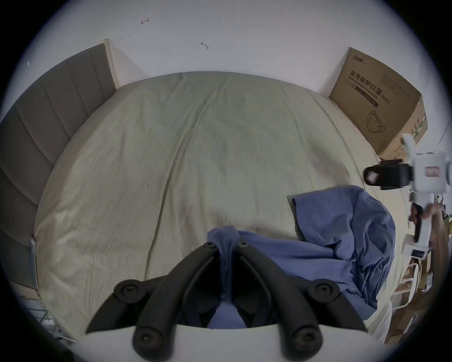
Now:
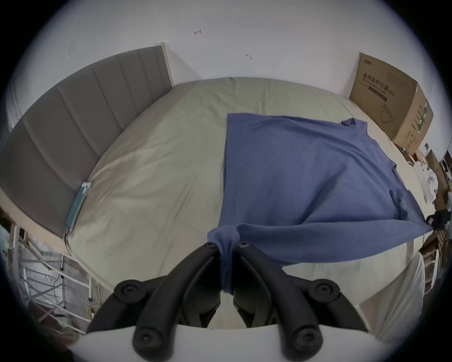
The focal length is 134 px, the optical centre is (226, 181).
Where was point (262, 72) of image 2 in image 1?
[222, 64]
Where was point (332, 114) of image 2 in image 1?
[307, 127]
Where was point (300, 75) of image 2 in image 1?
[271, 67]
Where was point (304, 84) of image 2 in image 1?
[274, 79]
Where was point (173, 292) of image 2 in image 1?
on the gripper
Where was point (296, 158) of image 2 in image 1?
hidden
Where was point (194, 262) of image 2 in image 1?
on the gripper
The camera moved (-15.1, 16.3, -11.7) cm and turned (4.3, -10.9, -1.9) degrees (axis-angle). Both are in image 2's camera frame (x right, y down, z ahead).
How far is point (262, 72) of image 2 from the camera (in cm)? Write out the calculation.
Same point in image 1: (222, 64)
Lens distortion: too large to triangulate
Depth: about 73.3 cm
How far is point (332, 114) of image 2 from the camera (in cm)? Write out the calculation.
Same point in image 1: (307, 127)
Lens distortion: too large to triangulate
Depth: about 41.7 cm
